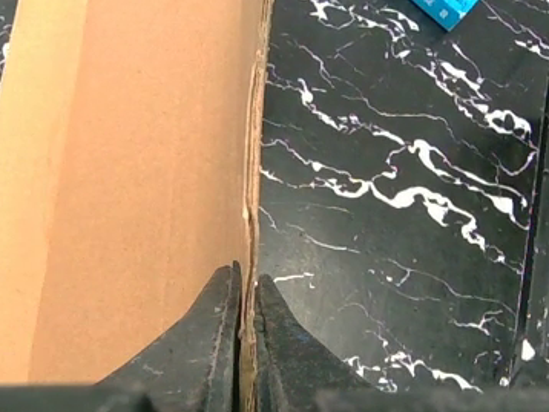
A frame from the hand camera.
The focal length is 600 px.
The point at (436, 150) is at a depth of 47 centimetres.
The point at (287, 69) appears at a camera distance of 45 centimetres.
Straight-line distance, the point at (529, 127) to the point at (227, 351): 48 centimetres.
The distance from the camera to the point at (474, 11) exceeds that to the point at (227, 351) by 44 centimetres.
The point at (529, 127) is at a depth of 51 centimetres.
